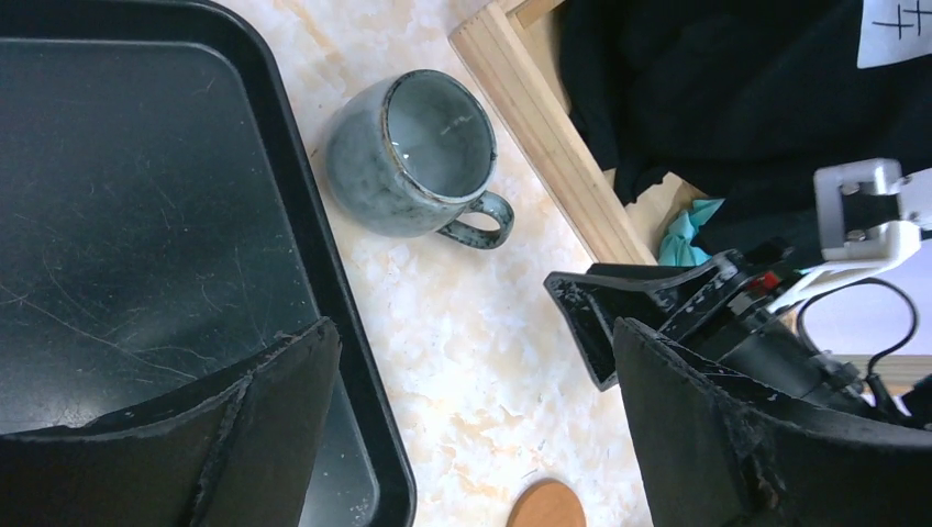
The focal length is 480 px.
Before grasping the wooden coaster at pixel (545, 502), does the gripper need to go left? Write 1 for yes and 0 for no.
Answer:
0
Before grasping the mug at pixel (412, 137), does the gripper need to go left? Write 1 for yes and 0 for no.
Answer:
1
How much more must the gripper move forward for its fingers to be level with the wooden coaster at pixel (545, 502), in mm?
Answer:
19 mm.
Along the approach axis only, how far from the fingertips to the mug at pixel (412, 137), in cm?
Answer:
19.0 cm.
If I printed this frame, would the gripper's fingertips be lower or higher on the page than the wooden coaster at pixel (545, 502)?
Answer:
Higher.
